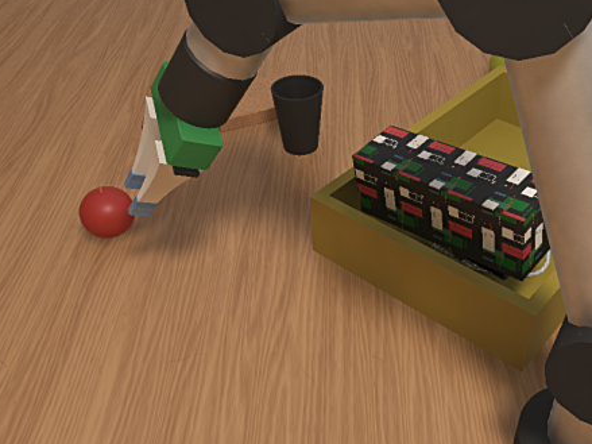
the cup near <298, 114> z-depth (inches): 33.8
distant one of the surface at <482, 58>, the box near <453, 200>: surface at <482, 58>
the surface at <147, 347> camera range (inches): 26.4
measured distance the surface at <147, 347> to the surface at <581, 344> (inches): 16.1
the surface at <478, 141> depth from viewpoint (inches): 35.7
